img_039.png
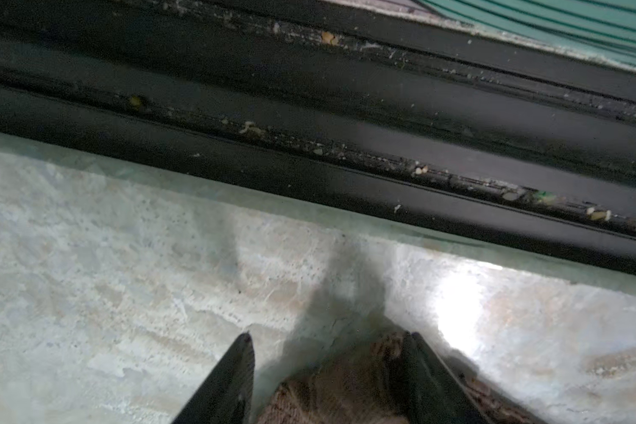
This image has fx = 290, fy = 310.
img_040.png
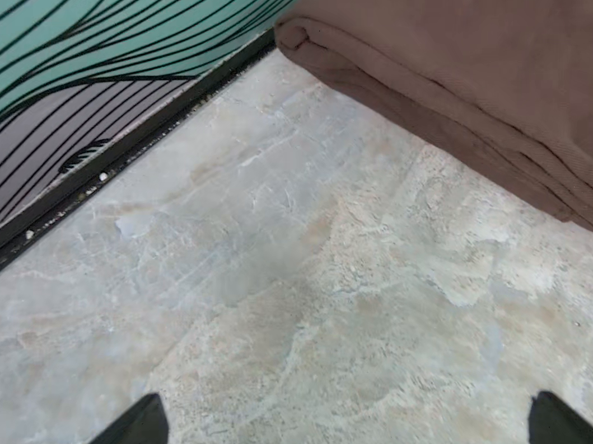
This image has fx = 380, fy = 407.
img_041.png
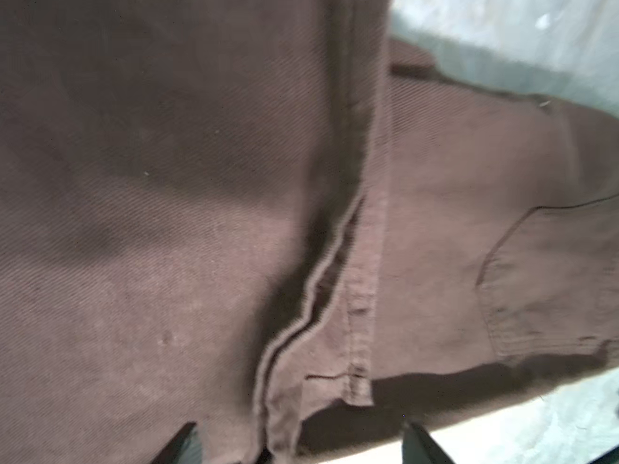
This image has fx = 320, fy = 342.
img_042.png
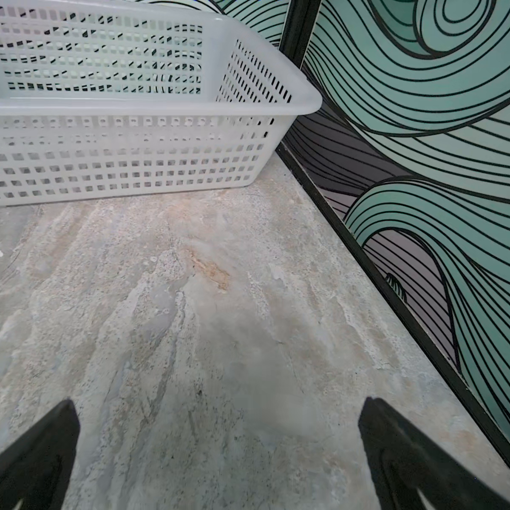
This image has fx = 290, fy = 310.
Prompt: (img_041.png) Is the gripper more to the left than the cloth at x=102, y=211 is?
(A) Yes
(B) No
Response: (B) No

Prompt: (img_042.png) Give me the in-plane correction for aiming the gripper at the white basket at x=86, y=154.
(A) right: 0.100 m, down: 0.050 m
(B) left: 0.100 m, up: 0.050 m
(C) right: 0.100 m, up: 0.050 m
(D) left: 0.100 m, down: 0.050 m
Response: (B) left: 0.100 m, up: 0.050 m

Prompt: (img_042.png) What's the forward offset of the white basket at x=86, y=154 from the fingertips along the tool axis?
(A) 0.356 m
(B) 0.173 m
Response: (B) 0.173 m

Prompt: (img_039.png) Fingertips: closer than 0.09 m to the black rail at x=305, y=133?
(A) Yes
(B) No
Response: (A) Yes

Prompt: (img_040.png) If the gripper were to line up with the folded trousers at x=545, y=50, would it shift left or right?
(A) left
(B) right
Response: (B) right

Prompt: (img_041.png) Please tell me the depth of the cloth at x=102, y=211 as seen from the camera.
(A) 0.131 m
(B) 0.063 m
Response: (A) 0.131 m

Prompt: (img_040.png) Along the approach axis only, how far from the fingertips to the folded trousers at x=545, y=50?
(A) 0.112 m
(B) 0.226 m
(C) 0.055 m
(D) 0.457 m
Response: (B) 0.226 m

